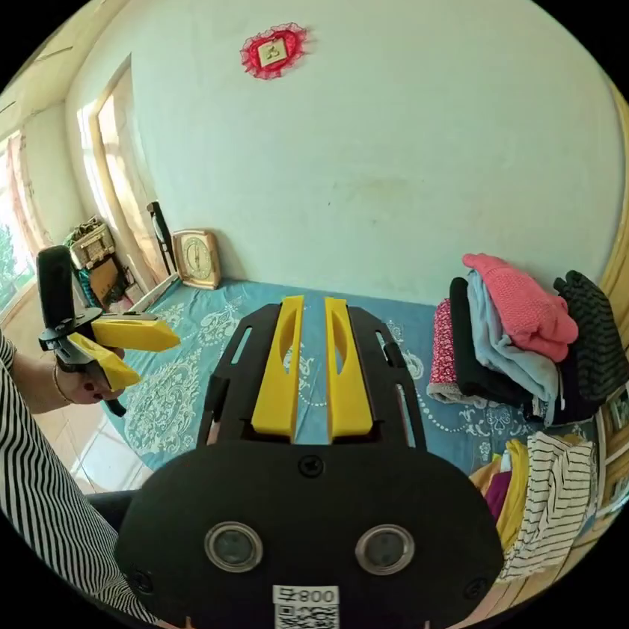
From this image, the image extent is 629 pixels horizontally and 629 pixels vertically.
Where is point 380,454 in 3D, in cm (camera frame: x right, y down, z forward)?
(1.8, 3.9, 4.9)

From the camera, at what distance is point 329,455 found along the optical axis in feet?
0.162

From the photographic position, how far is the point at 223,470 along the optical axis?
0.043 metres

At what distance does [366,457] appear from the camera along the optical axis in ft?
0.159

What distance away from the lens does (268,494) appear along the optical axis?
0.040 meters

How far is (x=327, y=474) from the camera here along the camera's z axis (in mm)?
45

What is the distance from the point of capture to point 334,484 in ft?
0.141

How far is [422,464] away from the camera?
0.046 m

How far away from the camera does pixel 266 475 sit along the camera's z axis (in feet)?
0.144

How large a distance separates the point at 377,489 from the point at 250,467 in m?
0.033

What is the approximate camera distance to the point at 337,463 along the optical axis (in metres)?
0.047

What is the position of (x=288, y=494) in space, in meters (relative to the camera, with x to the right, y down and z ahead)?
(-0.006, 0.045, 0.040)

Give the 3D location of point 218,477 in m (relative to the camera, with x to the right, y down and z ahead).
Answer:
(-0.025, 0.043, 0.041)

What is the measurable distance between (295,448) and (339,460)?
1.2 centimetres
